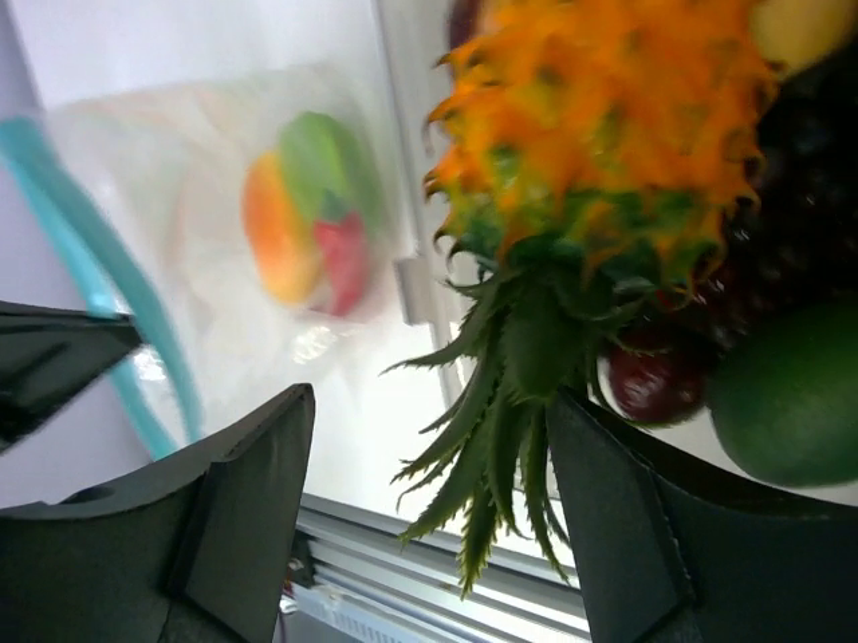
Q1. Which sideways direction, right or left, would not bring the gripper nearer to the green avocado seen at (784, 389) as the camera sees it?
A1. left

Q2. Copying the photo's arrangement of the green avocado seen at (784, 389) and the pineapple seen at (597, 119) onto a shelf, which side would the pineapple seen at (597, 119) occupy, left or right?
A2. left

